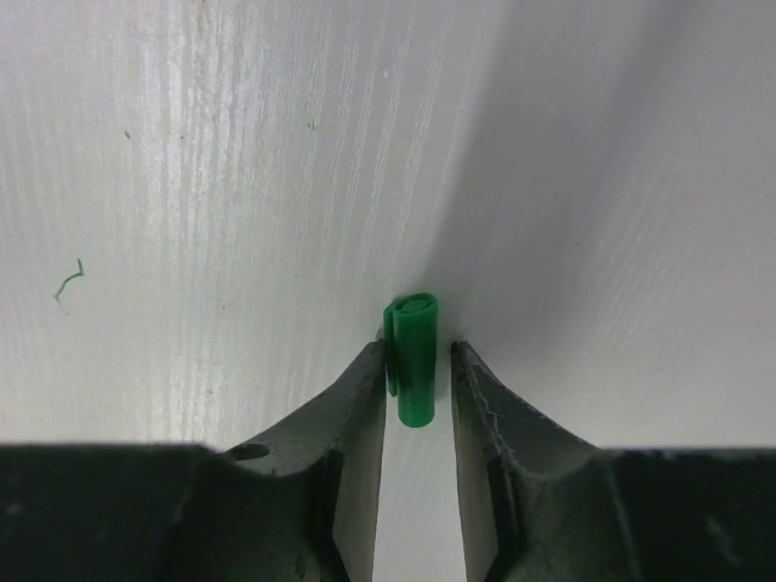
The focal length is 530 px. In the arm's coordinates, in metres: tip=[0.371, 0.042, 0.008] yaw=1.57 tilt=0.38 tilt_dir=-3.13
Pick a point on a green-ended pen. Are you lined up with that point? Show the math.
Green-ended pen: at (409, 315)
Going straight down, the gripper lands at: (417, 351)
Gap right in the image ≈ -0.002 m
Gap up in the image ≈ 0.016 m
Image right, in the arm's axes = (cos(yaw), sin(yaw)) = (cos(1.57), sin(1.57)) = (0.001, 1.000)
Image up, in the arm's axes = (-sin(yaw), cos(yaw)) = (-1.000, 0.001)
Move = gap right × image right + gap up × image up = -0.002 × (0.001, 1.000) + 0.016 × (-1.000, 0.001) = (-0.016, -0.002) m
Target = tip + move = (0.371, 0.042) + (-0.016, -0.002) = (0.355, 0.040) m
Length of the move = √((-0.016)² + (-0.002)²) = 0.016 m
Lined up (within 0.02 m)? 0.016 < 0.02, so yes
